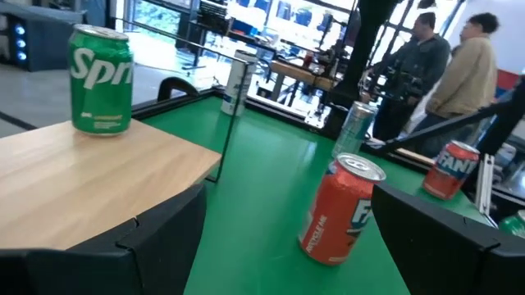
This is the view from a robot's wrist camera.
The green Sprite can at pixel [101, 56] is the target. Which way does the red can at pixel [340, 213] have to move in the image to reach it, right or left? left
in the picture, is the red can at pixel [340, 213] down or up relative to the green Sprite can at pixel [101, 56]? down
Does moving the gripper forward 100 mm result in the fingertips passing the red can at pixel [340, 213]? no
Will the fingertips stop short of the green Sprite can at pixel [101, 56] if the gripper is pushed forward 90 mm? yes
